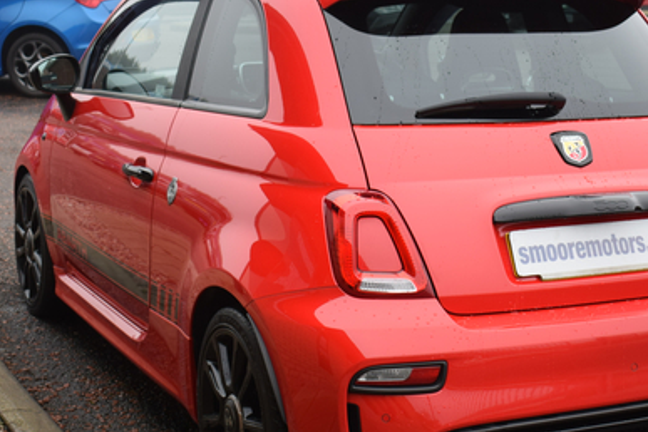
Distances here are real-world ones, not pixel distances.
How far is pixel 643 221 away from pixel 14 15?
10.2m

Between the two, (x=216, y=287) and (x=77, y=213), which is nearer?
(x=216, y=287)

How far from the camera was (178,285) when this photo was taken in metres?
3.20

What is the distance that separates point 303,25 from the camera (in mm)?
2872

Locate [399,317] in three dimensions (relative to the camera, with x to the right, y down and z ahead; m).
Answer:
(0.18, 0.24, 2.46)

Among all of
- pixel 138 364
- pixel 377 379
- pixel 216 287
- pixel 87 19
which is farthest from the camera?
pixel 87 19

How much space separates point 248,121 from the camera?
296cm

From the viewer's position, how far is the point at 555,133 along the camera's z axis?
2.76 m

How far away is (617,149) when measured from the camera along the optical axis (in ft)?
9.14

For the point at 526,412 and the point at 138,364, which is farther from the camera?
the point at 138,364

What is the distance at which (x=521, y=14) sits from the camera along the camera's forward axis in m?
2.96

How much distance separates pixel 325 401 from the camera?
8.11 ft

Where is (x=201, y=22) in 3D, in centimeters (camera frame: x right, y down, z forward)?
(-41, -65, 349)

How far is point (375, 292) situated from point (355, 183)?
0.92 feet

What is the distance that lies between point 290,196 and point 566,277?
74 centimetres

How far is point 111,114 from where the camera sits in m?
3.88

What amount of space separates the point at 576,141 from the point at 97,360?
2.52m

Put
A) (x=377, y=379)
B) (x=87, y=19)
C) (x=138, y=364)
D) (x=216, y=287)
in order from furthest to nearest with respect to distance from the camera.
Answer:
(x=87, y=19) → (x=138, y=364) → (x=216, y=287) → (x=377, y=379)

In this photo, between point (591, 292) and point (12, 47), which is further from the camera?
point (12, 47)

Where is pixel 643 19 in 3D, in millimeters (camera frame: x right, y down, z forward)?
(1022, -629, 3273)

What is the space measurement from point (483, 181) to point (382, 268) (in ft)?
1.17

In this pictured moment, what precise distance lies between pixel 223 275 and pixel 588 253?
3.22 ft

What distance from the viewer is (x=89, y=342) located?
15.5ft
